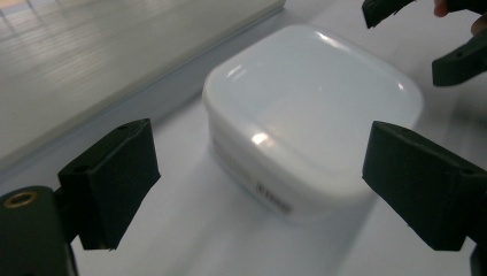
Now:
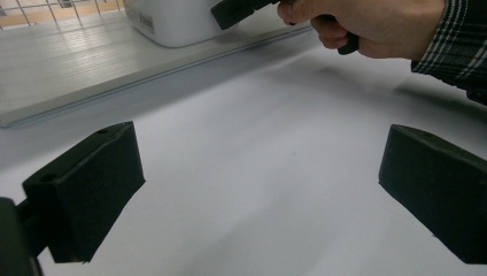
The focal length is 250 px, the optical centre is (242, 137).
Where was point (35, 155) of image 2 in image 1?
out of view
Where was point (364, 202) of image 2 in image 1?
[364, 261]
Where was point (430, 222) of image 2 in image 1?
on the gripper
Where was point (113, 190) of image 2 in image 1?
on the gripper
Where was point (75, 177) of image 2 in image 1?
on the gripper
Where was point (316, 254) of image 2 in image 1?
out of view
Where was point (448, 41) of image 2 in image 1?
moved
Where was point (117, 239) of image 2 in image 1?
out of view
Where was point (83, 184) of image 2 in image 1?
on the gripper
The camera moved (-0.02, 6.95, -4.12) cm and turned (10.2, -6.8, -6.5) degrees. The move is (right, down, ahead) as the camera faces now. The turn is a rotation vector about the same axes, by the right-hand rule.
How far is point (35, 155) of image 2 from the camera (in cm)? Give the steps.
Same point in image 1: out of view, so can't triangulate
Depth ≈ 17.5 cm
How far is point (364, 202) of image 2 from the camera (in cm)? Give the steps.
Same point in image 1: (364, 261)
Lens distortion: small
Corrected for the turn = (364, 261) rotated by (-10.2, 6.8, 6.5) degrees = (401, 353)
Disparity in y = 353 - 202 = 151 px
Pixels from centre = 353 - 137 = 216 px
Depth = (focal length * move down - pixels from centre * move ahead) / disparity = (250 * 6.95 - 216 * (-4.12)) / 151 = (1737.5 - (-889.92)) / 151 = 2627.42 / 151 = 17.4 cm
